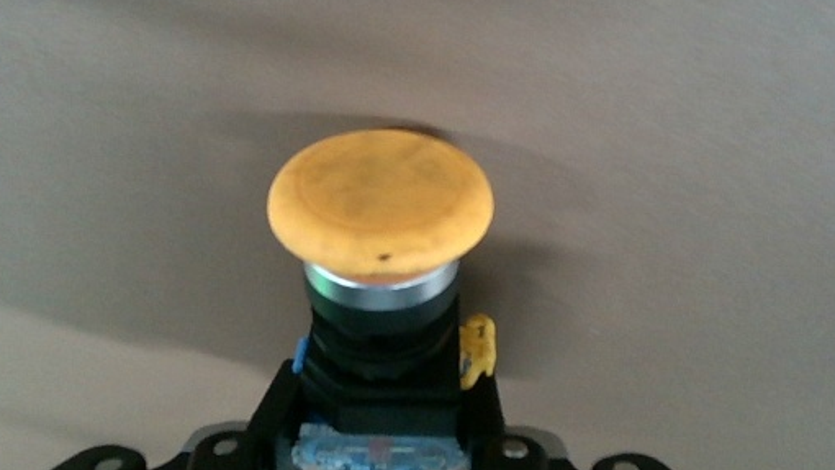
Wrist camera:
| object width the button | 38 mm |
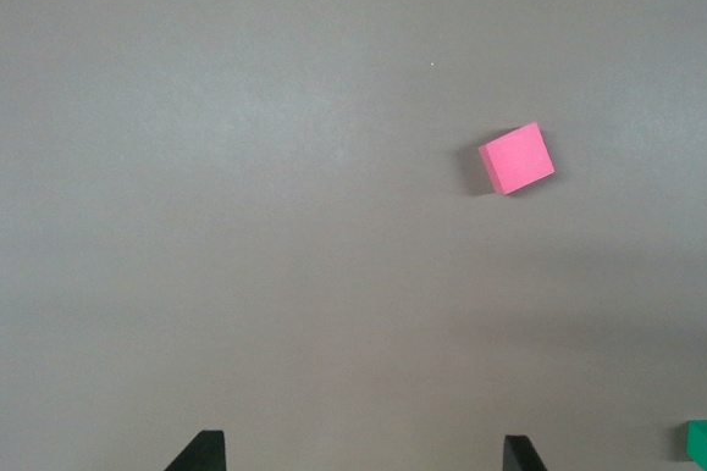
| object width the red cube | 67 mm |
